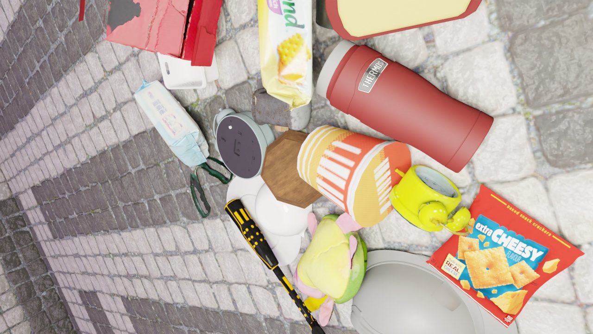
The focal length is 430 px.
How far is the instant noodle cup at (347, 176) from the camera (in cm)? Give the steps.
Opposite edges: (301, 143), (396, 184)
True size across the line of sight ≈ 14.7 cm
Apparent size = √((396 - 301)² + (184 - 143)²) = 103 px
Depth = focal length · true size / apparent size = 430 · 14.7 / 103 = 61.4 cm
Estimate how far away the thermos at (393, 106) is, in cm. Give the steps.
Opposite edges: (325, 61), (477, 148)
True size across the line of sight ≈ 21.9 cm
Apparent size = √((477 - 325)² + (148 - 61)²) = 175 px
Depth = focal length · true size / apparent size = 430 · 21.9 / 175 = 53.8 cm
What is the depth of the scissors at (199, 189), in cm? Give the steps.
Opposite edges: (223, 162), (195, 207)
True size across the line of sight ≈ 11.6 cm
Apparent size = √((223 - 195)² + (207 - 162)²) = 53 px
Depth = focal length · true size / apparent size = 430 · 11.6 / 53 = 94.1 cm
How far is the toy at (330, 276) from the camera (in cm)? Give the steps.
Opposite edges: (346, 213), (320, 325)
True size across the line of sight ≈ 18.7 cm
Apparent size = √((346 - 320)² + (325 - 213)²) = 115 px
Depth = focal length · true size / apparent size = 430 · 18.7 / 115 = 69.9 cm
